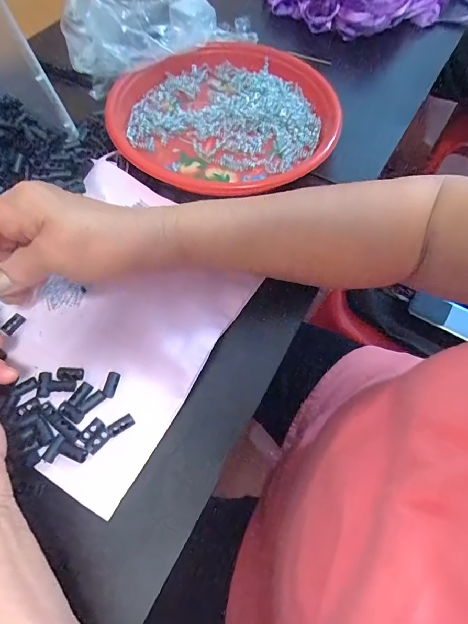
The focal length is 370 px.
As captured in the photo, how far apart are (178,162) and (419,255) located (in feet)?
0.80

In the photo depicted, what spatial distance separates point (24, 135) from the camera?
36.6 cm

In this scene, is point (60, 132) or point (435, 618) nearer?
point (435, 618)

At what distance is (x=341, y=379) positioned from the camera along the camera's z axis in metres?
0.47

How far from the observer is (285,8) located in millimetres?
503

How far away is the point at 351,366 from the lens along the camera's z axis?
47.6 centimetres

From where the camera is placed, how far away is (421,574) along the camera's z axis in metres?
0.18

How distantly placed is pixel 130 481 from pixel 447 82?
108.7 centimetres

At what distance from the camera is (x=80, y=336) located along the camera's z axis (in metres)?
0.30

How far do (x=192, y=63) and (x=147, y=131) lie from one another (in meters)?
0.12

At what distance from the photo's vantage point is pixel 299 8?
1.629 ft

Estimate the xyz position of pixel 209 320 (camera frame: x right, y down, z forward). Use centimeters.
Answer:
(-2.0, 0.7, 29.8)

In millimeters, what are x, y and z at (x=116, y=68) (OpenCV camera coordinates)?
(-130, -268, 409)

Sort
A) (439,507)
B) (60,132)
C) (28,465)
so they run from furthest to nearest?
(60,132)
(28,465)
(439,507)

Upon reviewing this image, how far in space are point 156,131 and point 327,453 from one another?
359 millimetres

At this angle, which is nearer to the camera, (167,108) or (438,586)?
(438,586)

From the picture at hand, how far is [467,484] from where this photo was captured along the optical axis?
0.633 feet

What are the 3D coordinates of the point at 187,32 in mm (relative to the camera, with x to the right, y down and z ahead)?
(-55, -329, 436)

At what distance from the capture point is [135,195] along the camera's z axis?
35.6cm

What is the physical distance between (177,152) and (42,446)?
0.973ft

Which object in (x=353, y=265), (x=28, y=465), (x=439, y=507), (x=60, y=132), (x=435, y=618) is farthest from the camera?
(x=60, y=132)

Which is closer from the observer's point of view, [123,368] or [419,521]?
[419,521]

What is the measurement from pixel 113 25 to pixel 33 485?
1.423ft
